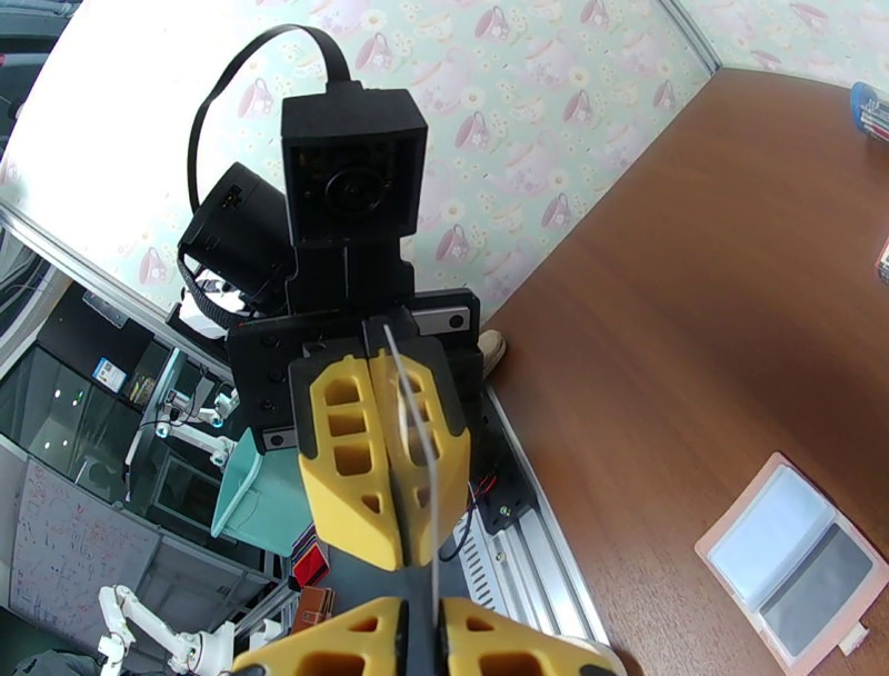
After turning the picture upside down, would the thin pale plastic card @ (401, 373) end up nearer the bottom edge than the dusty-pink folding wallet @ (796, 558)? yes
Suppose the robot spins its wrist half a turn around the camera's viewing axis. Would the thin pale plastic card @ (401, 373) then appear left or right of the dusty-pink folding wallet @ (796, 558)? right
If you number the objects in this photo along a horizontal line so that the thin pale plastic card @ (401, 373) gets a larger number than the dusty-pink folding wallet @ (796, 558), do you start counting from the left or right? right
